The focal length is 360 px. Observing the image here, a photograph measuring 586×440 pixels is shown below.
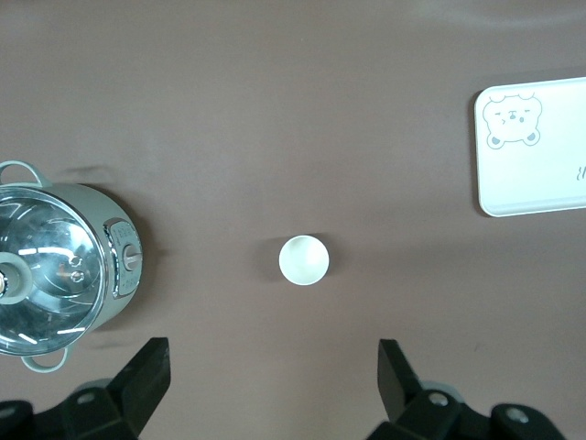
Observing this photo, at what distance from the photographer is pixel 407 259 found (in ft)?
2.073

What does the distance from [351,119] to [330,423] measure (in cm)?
55.6

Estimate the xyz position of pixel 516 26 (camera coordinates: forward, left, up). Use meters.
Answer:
(0.594, -0.373, 0.334)

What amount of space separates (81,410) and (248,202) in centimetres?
52.7

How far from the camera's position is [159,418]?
65.7 centimetres

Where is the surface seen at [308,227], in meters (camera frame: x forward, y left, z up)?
(0.625, -0.021, -0.007)

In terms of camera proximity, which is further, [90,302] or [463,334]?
[463,334]

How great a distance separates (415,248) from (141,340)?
52.1cm

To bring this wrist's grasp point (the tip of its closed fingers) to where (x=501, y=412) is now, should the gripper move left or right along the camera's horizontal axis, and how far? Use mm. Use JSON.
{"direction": "right", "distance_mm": 67}

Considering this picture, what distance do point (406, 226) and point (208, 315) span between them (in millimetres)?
387

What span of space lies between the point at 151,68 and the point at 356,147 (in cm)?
37.2

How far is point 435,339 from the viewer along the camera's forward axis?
0.647 meters

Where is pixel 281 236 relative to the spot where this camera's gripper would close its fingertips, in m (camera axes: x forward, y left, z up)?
(0.462, 0.015, 0.041)

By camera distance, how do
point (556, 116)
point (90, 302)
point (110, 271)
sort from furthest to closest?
point (556, 116) > point (90, 302) > point (110, 271)

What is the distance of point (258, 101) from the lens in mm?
602

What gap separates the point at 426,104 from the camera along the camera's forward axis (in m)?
0.605

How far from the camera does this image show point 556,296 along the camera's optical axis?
0.642 meters

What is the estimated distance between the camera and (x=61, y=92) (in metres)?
0.597

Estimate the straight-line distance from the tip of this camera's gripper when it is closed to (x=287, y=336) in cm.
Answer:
50.0

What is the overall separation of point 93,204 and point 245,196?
23.5cm

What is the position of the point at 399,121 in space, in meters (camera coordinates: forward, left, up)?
(0.608, -0.178, 0.176)

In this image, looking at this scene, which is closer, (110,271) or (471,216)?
(110,271)

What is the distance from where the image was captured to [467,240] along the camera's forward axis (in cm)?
63.0

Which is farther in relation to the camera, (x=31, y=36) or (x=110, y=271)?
(x=31, y=36)

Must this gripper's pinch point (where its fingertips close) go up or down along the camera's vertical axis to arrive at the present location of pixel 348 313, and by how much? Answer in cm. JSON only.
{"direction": "down", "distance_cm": 10.0}

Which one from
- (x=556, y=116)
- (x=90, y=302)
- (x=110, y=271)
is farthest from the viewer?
(x=556, y=116)

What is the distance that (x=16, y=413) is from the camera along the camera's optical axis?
100 millimetres
